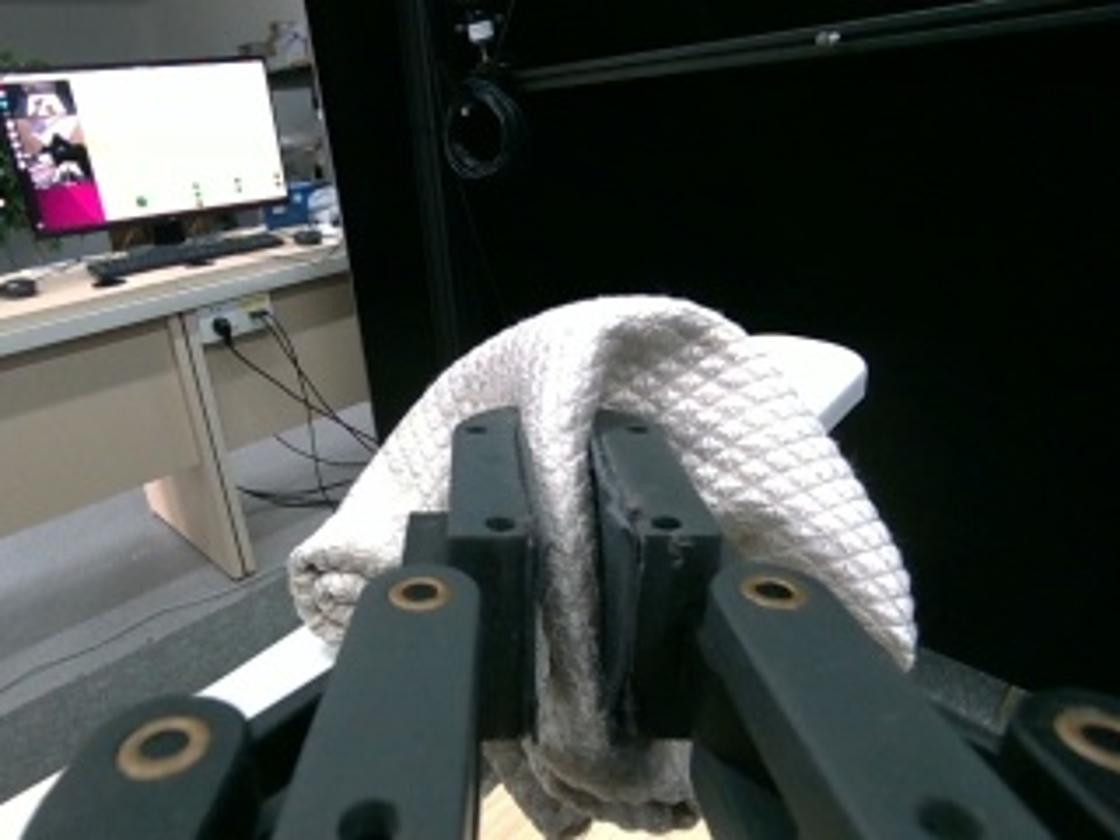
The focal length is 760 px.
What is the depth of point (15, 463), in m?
1.45
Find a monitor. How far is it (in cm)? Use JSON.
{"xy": [141, 141], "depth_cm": 176.7}
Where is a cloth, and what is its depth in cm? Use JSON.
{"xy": [635, 355], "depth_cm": 11.1}
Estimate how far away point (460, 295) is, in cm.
155.2
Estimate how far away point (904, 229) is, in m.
1.00
